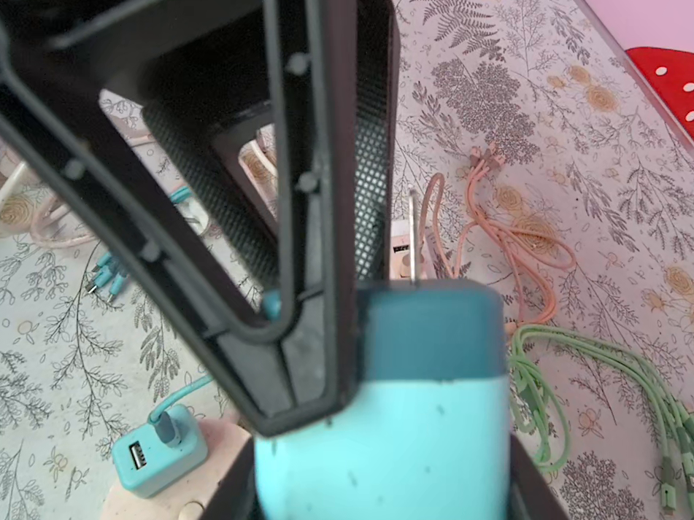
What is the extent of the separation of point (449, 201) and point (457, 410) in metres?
0.400

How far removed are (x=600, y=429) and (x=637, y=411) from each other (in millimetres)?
37

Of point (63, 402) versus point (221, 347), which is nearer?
point (221, 347)

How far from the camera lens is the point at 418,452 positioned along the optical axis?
3.08 inches

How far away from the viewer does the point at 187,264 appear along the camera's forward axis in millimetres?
76

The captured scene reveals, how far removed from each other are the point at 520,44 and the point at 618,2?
17.5 cm

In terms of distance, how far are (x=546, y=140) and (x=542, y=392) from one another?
25.6 cm

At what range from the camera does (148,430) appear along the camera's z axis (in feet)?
0.949

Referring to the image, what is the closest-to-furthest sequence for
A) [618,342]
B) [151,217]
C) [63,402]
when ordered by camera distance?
[151,217] < [63,402] < [618,342]

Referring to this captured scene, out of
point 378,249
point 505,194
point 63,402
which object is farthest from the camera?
point 505,194

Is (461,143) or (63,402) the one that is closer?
(63,402)

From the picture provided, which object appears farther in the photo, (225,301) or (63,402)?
(63,402)

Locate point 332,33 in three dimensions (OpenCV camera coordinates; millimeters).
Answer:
(-2, -29, 64)

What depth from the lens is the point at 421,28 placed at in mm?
571

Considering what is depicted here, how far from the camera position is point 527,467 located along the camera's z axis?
86 millimetres

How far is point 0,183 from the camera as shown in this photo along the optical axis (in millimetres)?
431

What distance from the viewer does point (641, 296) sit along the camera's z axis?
434 millimetres

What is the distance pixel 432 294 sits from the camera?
0.078m

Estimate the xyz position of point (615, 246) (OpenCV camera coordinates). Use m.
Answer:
(0.260, -0.013, 0.456)

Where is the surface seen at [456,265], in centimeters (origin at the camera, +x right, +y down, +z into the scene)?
(9.8, 0.2, 43.0)

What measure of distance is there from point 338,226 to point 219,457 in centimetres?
29.2

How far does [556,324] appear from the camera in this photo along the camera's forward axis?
417 mm

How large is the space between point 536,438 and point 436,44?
41.4 cm
